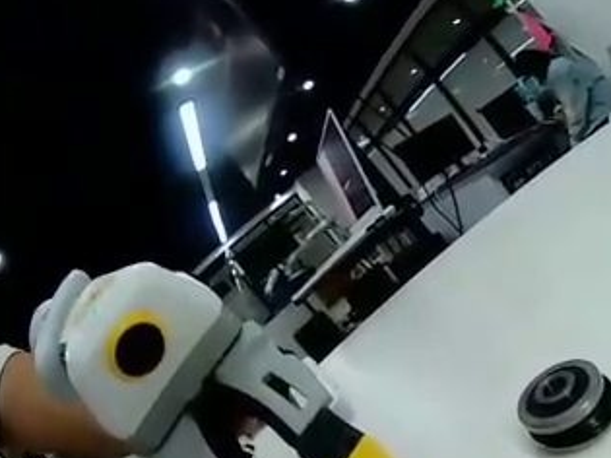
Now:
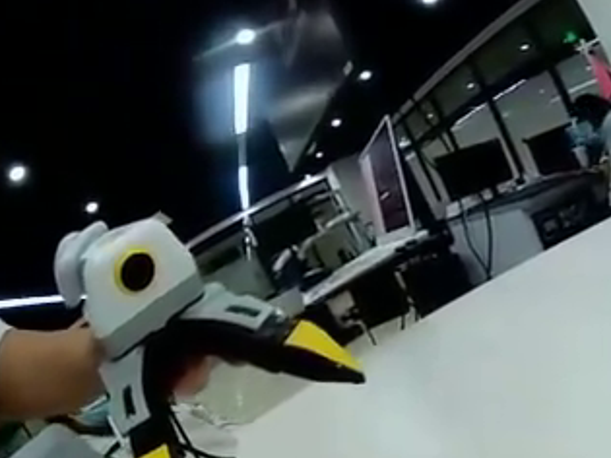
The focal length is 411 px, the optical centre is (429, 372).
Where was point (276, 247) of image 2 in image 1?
[263, 271]
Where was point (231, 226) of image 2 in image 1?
[215, 262]
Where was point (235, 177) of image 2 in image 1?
[207, 215]
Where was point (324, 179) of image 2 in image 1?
[294, 194]
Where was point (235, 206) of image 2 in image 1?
[214, 242]
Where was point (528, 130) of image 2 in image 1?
[480, 100]
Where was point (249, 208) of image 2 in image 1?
[227, 241]
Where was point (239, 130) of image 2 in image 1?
[199, 168]
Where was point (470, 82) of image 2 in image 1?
[412, 68]
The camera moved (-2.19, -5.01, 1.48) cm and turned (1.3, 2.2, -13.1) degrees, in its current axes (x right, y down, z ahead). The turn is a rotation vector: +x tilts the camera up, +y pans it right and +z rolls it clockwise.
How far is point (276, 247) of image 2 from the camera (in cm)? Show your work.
Match in image 1: (263, 271)
Lens distortion: too large to triangulate
Depth ≈ 333.9 cm
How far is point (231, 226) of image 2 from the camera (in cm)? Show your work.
Match in image 1: (215, 262)
Lens distortion: too large to triangulate
Depth ≈ 411.0 cm
